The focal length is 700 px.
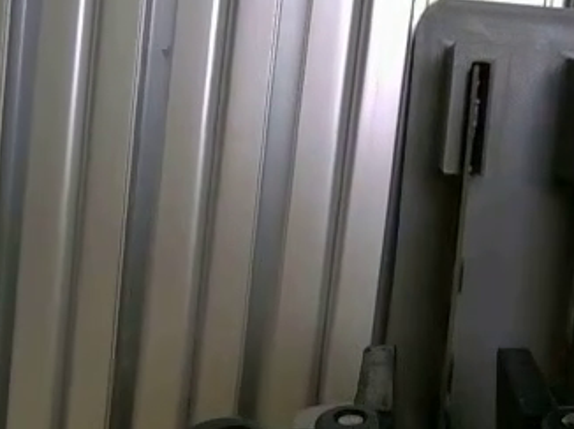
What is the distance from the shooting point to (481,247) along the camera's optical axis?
204mm

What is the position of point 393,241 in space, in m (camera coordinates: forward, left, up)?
(0.216, -0.034, -0.008)

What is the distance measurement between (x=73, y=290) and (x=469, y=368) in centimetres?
12.6

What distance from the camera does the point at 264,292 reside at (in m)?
0.224

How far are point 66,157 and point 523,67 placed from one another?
0.466 feet

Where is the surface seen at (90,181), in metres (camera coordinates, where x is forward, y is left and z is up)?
(0.225, 0.060, 0.010)

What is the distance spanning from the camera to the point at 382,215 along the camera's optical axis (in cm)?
21.4

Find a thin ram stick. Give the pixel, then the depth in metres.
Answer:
[474,118], 0.176 metres

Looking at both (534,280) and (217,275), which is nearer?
(534,280)

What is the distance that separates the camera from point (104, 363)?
9.11 inches

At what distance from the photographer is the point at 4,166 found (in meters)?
0.228

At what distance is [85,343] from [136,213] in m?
0.044

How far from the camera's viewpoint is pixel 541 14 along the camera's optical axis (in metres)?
0.193

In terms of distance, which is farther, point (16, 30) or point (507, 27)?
point (16, 30)

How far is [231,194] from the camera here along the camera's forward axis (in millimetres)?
220

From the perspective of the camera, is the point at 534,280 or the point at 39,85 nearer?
the point at 534,280

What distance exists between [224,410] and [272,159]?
81 mm

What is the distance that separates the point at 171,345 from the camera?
22.8cm
